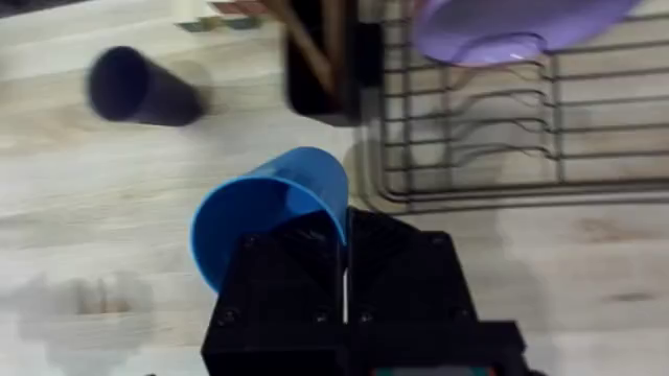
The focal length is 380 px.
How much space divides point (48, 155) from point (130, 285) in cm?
21.0

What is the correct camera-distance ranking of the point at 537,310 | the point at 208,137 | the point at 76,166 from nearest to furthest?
1. the point at 537,310
2. the point at 208,137
3. the point at 76,166

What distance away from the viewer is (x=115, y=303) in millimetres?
489

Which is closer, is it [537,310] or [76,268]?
[537,310]

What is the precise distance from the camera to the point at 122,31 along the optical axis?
49.4 cm

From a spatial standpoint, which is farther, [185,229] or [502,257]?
[185,229]

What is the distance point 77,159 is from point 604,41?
63.7 centimetres

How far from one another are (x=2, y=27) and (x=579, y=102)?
0.738 metres

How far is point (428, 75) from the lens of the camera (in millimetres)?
421

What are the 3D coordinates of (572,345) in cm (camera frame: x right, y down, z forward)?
(24.2, 16.9, 39.6)

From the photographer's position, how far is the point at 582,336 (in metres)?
0.395

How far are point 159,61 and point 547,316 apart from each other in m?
0.542

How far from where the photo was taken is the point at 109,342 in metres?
0.491

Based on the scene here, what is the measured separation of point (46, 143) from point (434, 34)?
0.513 meters

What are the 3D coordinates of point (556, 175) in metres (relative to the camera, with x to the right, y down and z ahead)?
(0.227, -0.007, 0.399)

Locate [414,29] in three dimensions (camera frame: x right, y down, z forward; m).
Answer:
(0.065, -0.133, 0.330)

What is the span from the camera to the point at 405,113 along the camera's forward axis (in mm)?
425

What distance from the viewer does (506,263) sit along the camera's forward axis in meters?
0.408

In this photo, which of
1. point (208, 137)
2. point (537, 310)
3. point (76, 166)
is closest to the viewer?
point (537, 310)

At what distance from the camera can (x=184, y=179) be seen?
0.475 metres

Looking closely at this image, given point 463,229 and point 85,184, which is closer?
point 463,229

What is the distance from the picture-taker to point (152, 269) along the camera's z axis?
48.1cm

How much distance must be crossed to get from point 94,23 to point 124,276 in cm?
33.4
